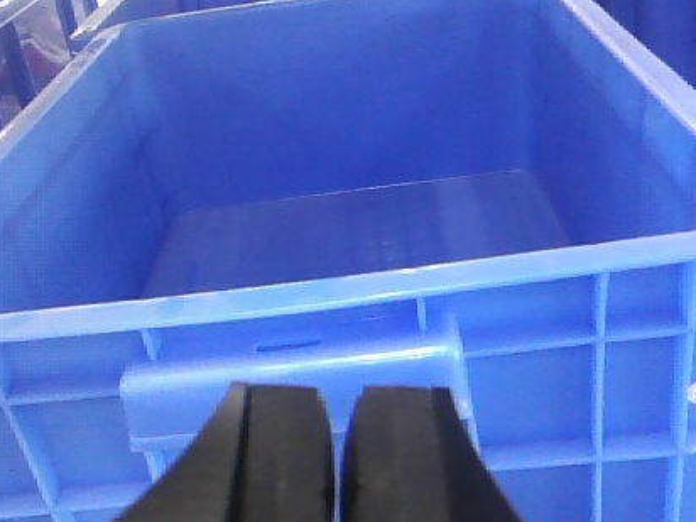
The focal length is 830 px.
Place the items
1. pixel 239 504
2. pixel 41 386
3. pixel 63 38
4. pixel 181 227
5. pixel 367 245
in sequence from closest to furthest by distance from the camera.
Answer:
1. pixel 239 504
2. pixel 41 386
3. pixel 367 245
4. pixel 181 227
5. pixel 63 38

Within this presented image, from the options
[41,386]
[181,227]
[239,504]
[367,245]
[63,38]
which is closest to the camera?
[239,504]

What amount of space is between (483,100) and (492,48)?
39 mm

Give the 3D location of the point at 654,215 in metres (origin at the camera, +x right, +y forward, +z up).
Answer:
(0.130, 0.362, 0.019)

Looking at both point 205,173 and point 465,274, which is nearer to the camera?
point 465,274

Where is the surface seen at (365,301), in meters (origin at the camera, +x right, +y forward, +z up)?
(0.005, 0.235, -0.011)

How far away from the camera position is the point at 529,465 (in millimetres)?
274

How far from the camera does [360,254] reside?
22.67 inches

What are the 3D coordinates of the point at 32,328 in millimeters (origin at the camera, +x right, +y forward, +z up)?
(-93, 244, -20)

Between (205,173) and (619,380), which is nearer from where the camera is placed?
(619,380)

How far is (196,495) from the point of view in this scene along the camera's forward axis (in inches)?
3.44

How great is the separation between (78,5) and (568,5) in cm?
57.9

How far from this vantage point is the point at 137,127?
597 mm

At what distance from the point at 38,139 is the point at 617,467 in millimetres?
319

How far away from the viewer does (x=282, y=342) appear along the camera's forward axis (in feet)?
0.816

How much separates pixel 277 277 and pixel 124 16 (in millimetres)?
271

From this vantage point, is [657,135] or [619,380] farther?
[657,135]

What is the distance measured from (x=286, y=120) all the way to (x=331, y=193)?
2.66 inches

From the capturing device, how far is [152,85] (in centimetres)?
62.0

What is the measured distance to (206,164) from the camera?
0.656 meters

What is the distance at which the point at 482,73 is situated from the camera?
0.616m

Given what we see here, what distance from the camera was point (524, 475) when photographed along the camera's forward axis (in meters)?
0.282

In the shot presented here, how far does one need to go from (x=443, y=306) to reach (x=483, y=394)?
1.44 inches
